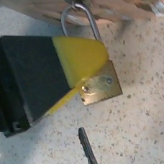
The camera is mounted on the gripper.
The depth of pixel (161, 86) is 0.201 meters.
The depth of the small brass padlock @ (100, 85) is 0.199 meters.
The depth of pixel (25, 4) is 0.244 meters.
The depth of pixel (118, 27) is 0.250 meters.
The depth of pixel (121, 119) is 0.225 meters.
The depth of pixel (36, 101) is 0.182 meters.
